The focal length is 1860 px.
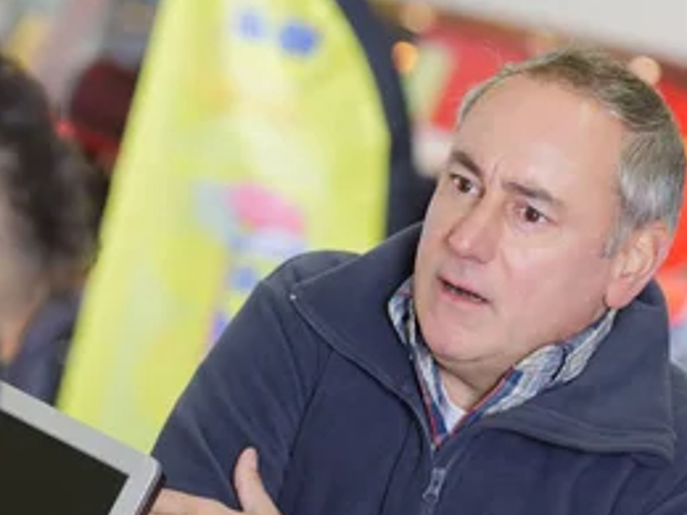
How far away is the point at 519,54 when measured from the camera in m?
4.99

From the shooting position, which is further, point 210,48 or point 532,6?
point 532,6

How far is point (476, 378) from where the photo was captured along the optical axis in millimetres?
1796

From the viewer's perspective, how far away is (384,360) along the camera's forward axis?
5.93 ft

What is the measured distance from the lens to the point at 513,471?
68.9 inches

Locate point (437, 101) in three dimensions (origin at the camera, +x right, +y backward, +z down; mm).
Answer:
(237, -4818, -397)

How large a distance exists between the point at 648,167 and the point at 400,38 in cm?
310

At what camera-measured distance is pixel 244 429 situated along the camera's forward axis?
5.80 feet

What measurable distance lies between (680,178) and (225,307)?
1486mm

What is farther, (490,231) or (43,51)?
(43,51)

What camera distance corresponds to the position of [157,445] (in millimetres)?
1773

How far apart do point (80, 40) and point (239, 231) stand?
6.42 feet

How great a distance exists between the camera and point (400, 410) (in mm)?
1796

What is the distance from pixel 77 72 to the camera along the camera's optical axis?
442cm

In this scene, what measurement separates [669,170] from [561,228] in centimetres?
15

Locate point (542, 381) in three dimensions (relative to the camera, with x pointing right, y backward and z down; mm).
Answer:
(190, -1805, 119)

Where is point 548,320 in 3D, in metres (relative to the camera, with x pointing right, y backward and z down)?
(0.19, -1.77, 0.06)

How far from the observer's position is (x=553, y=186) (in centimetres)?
175

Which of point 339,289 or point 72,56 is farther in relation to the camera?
point 72,56

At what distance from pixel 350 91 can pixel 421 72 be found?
181cm

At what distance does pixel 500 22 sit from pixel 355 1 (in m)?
1.84

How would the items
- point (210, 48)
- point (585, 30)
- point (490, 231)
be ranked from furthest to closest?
point (585, 30)
point (210, 48)
point (490, 231)

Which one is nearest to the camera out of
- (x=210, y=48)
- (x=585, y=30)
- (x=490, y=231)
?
(x=490, y=231)
